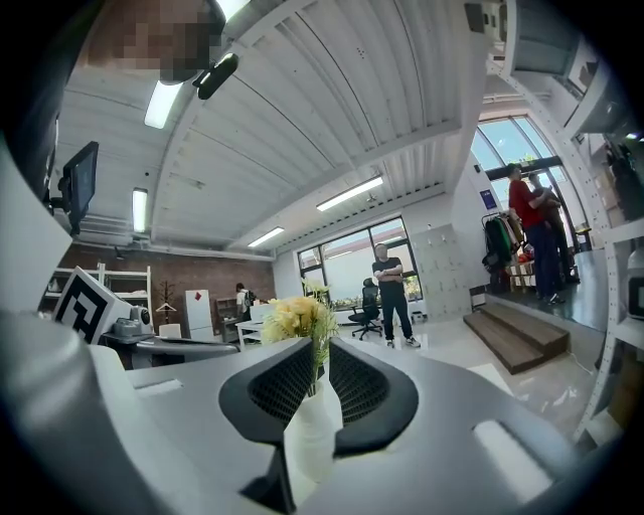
### how far away is the point at column 218, row 288 from the camera in this shot
[1] 3.7 metres
[2] 2.0 metres
1

### Is it the case that the point at column 206, row 200 lies farther from the camera than the distant flowers at column 297, row 316?
[1] Yes
[2] No
1

### For this photo, is the point at column 344, row 266 or the point at column 267, row 235 closer to the camera?
[1] the point at column 267, row 235
[2] the point at column 344, row 266
1

### Is it the case that the point at column 377, row 192 is closer to the camera than the point at column 315, row 318?
[1] Yes
[2] No
2

### what depth is the point at column 246, row 209 at
[1] 2.7 metres
[2] 12.4 metres
[3] 26.5 metres
[4] 5.8 metres
1

